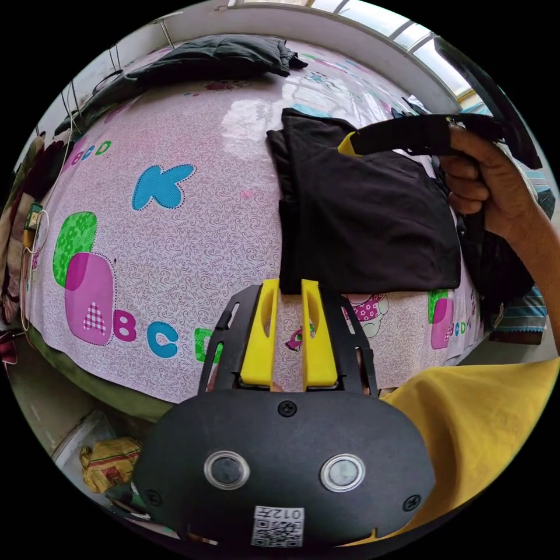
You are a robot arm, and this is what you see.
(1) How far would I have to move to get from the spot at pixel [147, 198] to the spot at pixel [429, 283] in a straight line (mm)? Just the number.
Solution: 591
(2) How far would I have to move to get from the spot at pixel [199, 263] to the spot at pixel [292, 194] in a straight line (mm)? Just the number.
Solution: 168
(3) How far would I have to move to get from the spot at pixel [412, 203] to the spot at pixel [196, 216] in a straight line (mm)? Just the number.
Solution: 451
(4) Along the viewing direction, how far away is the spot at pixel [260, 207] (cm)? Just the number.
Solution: 23.4
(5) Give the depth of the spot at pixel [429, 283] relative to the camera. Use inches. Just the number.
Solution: 11.5
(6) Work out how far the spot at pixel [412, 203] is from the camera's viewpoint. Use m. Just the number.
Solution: 0.284
